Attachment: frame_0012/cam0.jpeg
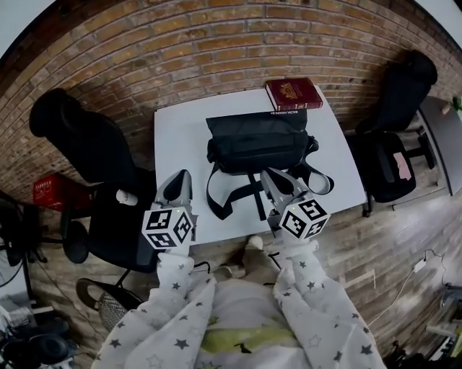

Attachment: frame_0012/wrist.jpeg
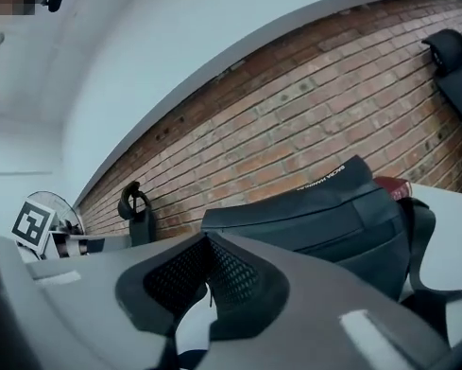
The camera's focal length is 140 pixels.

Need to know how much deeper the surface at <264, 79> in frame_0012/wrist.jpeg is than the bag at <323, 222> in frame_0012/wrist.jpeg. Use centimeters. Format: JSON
{"result_cm": 30.6}
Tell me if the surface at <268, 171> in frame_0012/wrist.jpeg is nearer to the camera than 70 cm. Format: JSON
{"result": true}
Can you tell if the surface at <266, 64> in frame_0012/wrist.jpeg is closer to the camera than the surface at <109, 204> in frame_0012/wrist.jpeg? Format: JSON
{"result": true}
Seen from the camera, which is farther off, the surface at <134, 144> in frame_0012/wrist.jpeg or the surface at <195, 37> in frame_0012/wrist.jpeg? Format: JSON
{"result": "surface at <134, 144> in frame_0012/wrist.jpeg"}
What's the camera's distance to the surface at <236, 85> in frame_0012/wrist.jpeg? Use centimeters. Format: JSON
{"result_cm": 51.1}
